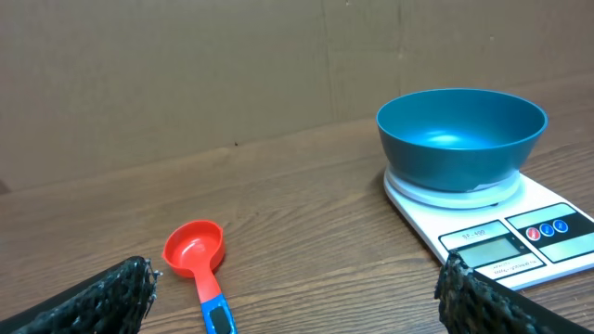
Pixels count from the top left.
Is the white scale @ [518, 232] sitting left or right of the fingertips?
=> right
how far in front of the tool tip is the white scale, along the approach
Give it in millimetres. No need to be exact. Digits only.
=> 156
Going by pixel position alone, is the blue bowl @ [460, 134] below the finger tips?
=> no
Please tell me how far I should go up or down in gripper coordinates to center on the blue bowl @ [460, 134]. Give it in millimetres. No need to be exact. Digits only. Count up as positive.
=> -63
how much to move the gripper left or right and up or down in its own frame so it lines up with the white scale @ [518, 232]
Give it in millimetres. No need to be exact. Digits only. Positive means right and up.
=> (209, -107)
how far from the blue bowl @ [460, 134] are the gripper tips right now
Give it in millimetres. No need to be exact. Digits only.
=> 382
